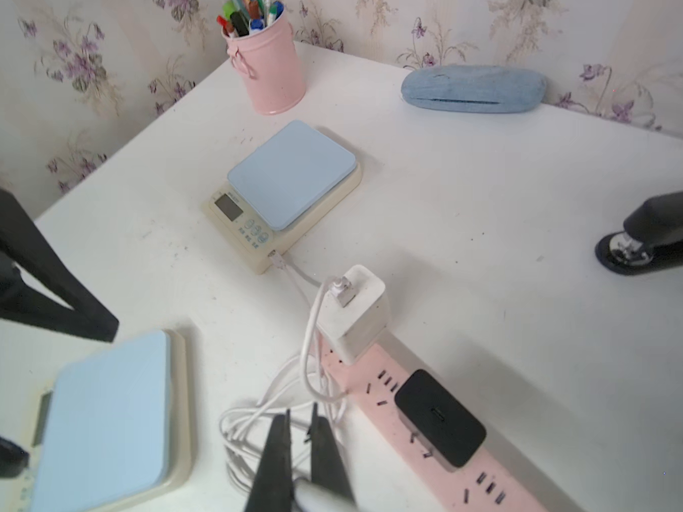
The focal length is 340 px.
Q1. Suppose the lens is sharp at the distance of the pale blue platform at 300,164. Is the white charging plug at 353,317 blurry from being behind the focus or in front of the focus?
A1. in front of the focus

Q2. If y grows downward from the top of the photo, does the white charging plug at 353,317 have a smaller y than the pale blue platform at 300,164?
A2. no

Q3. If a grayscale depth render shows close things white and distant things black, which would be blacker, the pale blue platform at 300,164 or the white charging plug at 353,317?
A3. the pale blue platform

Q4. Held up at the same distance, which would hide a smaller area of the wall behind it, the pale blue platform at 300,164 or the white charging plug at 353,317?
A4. the white charging plug

